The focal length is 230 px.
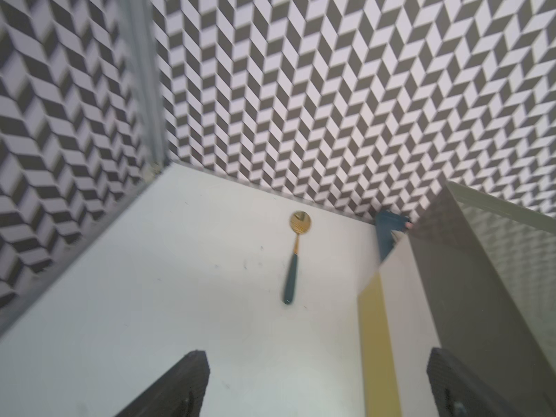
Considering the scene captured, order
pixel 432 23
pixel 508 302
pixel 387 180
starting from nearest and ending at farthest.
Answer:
1. pixel 508 302
2. pixel 432 23
3. pixel 387 180

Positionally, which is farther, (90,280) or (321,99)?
(321,99)

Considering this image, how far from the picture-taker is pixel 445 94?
0.367m

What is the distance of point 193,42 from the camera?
404 millimetres

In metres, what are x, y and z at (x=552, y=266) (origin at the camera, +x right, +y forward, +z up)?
(0.243, 0.174, -0.047)

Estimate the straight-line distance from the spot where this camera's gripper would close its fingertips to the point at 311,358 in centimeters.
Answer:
24.0

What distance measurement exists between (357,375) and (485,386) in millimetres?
234

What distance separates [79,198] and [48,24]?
7.74 inches

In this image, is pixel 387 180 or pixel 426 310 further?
pixel 387 180

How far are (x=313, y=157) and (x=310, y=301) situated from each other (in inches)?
10.41

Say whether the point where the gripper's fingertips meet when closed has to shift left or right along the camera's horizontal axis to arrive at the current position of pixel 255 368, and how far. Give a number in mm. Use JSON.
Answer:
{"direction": "left", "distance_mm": 39}

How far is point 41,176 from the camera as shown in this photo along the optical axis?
0.327m

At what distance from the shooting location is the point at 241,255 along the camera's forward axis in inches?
15.24

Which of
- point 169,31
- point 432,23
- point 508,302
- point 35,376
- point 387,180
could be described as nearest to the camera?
point 508,302

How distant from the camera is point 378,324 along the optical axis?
0.286m

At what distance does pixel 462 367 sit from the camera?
15.0 centimetres

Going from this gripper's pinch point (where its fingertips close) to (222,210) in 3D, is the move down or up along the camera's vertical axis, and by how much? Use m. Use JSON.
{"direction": "up", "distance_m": 0.050}

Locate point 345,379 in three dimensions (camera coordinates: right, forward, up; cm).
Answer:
(8.7, 28.0, -20.7)

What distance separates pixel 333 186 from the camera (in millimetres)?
504

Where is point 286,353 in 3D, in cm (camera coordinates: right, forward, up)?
(1.2, 29.2, -17.6)

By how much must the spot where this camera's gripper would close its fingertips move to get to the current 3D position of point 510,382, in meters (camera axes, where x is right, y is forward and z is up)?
(0.129, 0.027, -0.043)

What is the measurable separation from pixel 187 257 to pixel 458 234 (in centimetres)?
34.9

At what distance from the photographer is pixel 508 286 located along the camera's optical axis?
13.8cm

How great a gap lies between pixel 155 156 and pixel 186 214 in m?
0.163

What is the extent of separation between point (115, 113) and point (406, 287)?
1.584 ft

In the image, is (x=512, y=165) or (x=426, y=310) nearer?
(x=426, y=310)

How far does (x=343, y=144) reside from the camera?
1.468 ft
